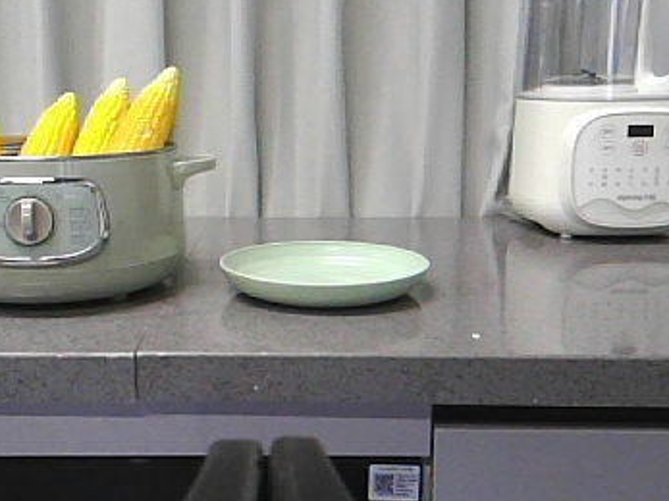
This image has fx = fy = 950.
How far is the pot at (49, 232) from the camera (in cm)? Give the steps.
Physical span ≈ 12.3 cm
Edge pixels: (49, 158), (49, 301)
Span in pixels = 301 − 158 = 143 px
Depth = focal length × physical span / span in pixels = 950 × 12.3 / 143 = 81.7 cm
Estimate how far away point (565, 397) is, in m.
0.730
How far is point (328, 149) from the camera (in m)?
1.328
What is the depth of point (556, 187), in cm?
114.9
